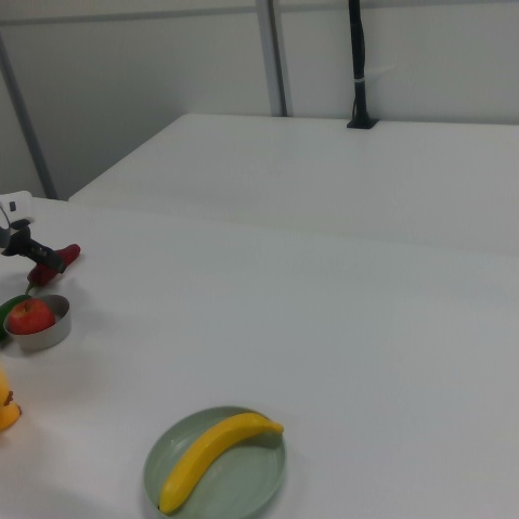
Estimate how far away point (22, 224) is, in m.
1.206
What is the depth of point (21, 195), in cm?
121.4
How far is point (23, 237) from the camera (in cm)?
125.5
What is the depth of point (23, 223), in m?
1.204
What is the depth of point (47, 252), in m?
1.278
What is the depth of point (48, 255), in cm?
128.2
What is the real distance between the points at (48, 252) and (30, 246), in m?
0.035
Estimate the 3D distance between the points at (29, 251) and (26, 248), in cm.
1.2
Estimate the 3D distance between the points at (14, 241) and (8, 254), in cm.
3.9
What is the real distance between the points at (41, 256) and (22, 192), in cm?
13.1
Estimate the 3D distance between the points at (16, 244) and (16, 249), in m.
0.014
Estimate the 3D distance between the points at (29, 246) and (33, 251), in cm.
1.3
